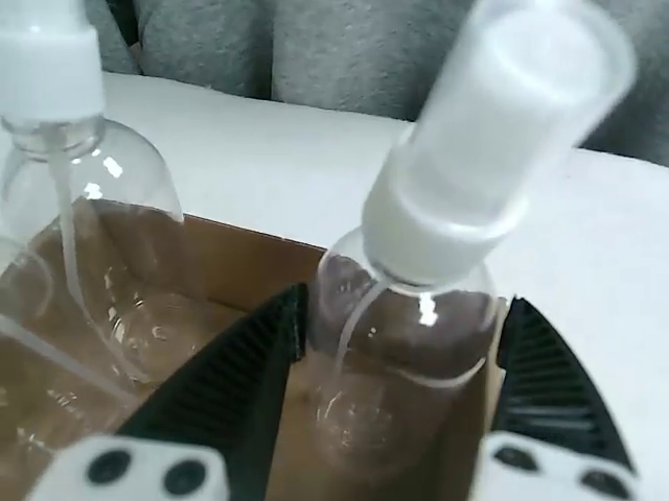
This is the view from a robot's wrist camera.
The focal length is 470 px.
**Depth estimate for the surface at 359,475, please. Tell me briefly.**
Estimated at 6.5 inches.

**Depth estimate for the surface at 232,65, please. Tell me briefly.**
Estimated at 12.4 inches.

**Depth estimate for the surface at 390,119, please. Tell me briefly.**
Estimated at 12.7 inches.

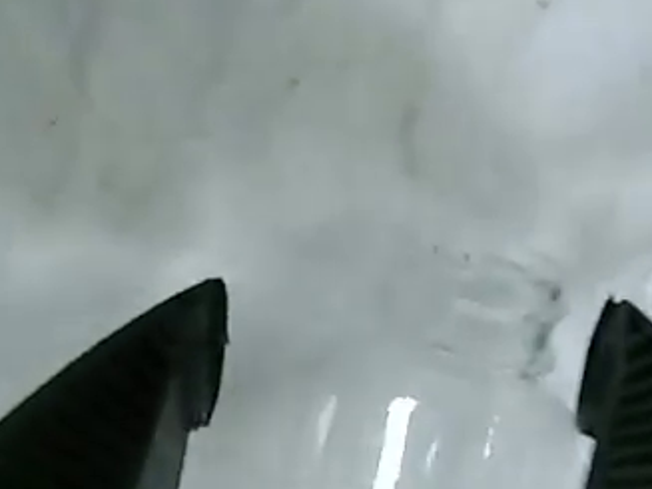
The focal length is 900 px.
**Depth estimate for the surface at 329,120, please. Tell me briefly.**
Estimated at 5.3 inches.

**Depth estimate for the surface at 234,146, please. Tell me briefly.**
Estimated at 5.3 inches.

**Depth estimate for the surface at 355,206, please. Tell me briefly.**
Estimated at 5.5 inches.

